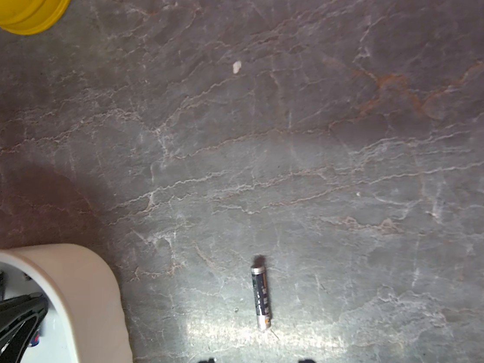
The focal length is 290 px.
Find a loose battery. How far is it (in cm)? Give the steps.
Pixel: (260, 298)
Edges: (257, 266), (265, 330)
Apparent size = sqrt((265 - 257)^2 + (330 - 266)^2) = 64 px
Physical size ≈ 4.4 cm
Depth = focal length * physical size / apparent size = 290 * 4.4 / 64 = 19.9 cm
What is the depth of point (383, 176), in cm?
18.6
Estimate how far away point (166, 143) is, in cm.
21.1
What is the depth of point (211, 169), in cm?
20.7
